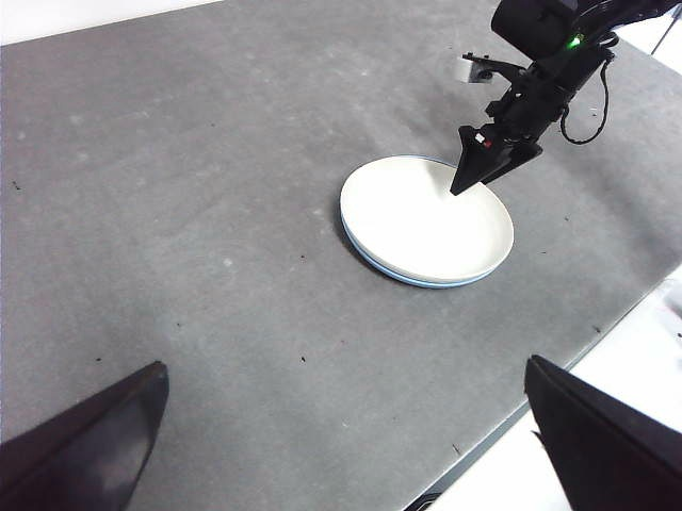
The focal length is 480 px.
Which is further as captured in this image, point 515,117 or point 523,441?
point 515,117

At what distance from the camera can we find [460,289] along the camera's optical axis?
53.4cm

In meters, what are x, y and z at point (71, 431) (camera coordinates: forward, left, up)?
(0.087, 0.050, -0.032)

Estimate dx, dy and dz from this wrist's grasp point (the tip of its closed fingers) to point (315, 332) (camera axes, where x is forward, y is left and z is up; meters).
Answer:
(0.353, 0.034, -0.046)

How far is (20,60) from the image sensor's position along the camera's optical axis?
665 mm

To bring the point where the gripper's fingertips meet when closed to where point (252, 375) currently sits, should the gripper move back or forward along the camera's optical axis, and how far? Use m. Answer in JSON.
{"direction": "forward", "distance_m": 0.319}

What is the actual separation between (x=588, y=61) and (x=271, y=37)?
51.5cm

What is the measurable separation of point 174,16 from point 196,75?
0.530ft

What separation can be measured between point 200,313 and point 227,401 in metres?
0.094

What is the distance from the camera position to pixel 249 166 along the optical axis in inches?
23.77

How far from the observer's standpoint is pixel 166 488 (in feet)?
1.246

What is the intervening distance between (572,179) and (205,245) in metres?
0.498

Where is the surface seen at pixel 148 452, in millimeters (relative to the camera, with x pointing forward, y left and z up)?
(114, 47, -46)

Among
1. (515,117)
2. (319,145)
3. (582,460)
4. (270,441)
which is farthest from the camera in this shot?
(319,145)

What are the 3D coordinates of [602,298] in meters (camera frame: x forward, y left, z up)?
(0.552, -0.288, -0.049)

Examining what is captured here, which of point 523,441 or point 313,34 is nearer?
point 523,441

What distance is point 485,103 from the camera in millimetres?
754

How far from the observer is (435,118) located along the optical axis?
2.343 feet

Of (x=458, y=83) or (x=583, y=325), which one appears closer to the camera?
(x=583, y=325)

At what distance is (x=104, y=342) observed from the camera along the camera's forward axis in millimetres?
443

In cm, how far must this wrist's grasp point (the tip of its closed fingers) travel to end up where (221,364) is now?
35.0

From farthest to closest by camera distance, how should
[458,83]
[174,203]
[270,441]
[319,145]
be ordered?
[458,83], [319,145], [174,203], [270,441]

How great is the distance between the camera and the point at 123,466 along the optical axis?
0.335ft

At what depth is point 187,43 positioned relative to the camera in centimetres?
74.1

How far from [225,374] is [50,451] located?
0.372 metres

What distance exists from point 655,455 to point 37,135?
0.684 metres

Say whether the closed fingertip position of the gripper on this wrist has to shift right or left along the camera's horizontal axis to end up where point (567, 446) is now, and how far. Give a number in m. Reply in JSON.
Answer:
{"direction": "right", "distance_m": 0.045}
